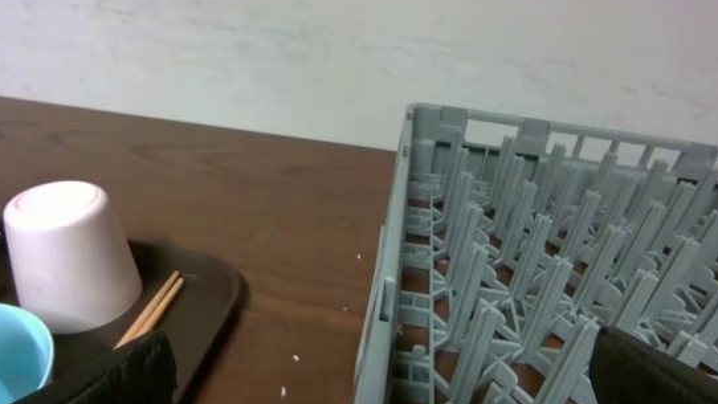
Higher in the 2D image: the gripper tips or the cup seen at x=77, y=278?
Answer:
the cup seen at x=77, y=278
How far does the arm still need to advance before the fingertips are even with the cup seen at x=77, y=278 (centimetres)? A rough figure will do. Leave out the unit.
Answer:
16
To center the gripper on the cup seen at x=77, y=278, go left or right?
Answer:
left
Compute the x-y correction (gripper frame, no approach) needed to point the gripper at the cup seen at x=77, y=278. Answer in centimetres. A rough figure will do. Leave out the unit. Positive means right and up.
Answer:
[-19, -8]
